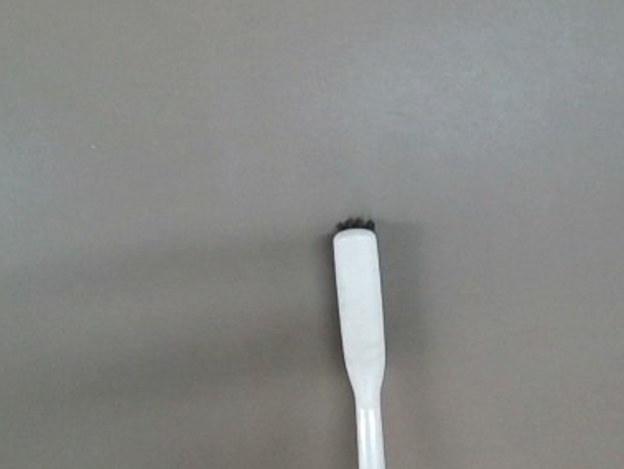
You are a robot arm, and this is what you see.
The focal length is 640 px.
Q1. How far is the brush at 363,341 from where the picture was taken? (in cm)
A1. 58.0 cm

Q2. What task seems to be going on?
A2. Possibly picking up a brush

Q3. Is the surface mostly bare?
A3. Yes, most of the grey surface is empty.

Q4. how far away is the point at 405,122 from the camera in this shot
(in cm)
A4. 59.1 cm

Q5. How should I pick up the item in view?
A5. Grip it by its slim white handle and avoid touching the dark bristles.

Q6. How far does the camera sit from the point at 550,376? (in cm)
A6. 60.8 cm

